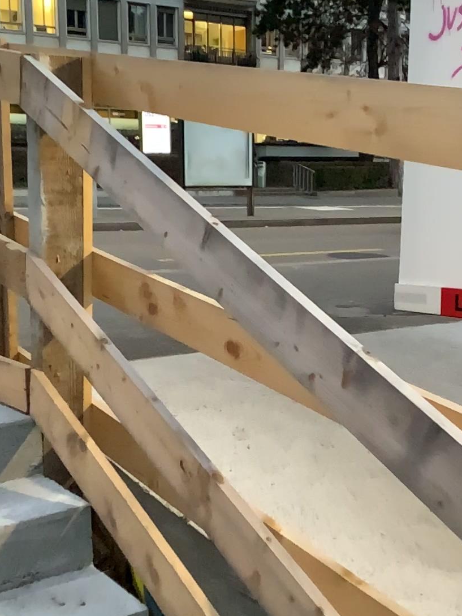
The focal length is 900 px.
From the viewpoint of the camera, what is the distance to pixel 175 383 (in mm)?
3134

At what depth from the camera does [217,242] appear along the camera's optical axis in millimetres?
1680

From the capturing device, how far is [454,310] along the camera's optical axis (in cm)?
455

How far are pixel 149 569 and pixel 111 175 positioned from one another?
870 mm

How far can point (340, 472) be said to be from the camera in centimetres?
259

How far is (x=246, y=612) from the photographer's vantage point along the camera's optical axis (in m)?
2.16

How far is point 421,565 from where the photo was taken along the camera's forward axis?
2.13m

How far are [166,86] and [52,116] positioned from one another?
0.33m

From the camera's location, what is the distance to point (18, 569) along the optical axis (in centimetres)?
217

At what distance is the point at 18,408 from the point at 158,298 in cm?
65

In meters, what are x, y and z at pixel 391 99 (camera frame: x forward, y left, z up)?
(1.53, -0.27, 0.35)

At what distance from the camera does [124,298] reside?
2.26 metres

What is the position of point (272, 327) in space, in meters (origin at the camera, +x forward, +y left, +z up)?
(1.62, -0.08, -0.04)

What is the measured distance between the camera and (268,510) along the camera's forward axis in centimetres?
228

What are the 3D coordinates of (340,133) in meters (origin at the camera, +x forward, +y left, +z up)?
(1.64, -0.20, 0.32)
